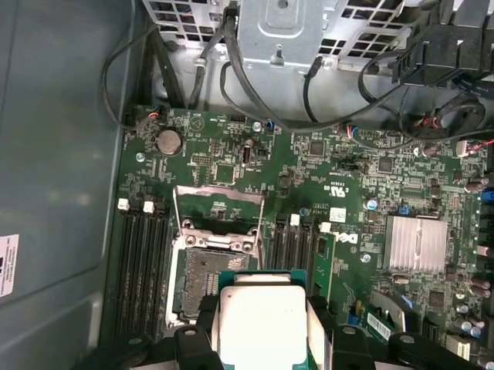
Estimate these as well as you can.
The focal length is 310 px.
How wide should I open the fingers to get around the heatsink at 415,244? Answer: 46 mm
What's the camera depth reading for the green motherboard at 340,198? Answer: 254 mm
